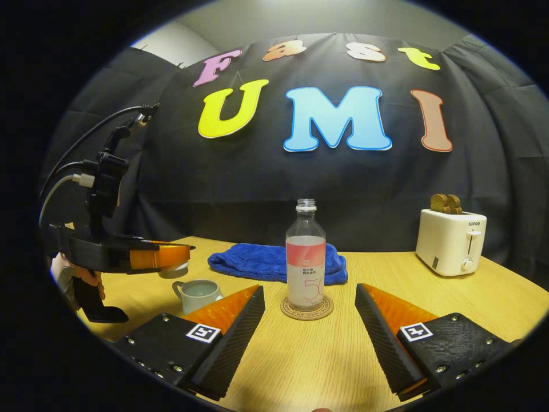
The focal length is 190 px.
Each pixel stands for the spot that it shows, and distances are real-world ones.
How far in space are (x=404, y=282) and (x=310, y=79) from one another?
0.793m

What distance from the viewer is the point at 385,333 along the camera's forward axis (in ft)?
0.199

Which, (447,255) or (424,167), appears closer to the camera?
(447,255)

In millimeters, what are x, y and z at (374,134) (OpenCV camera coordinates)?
(301, -260, 473)

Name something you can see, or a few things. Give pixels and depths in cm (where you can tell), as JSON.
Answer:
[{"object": "lid", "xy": [173, 269], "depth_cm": 21.0}, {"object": "bottle", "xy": [305, 263], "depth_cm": 22.2}, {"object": "open teapot", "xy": [198, 293]}]

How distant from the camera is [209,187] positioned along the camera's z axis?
0.702 m

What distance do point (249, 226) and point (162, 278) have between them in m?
0.365

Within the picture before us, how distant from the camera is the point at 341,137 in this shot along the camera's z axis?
51.0 centimetres

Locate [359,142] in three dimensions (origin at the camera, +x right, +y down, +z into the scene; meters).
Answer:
(0.252, -0.224, 0.492)

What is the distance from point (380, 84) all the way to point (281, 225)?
68.9cm

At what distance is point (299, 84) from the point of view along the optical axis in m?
0.558

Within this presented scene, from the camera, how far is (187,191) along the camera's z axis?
75.3cm

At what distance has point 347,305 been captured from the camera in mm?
240

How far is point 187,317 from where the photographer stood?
84mm

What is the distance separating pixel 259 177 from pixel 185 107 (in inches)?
24.51

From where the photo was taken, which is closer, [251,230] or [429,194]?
[429,194]

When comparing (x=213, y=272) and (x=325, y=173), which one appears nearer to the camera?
(x=213, y=272)

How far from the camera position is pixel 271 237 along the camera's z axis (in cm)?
61.3
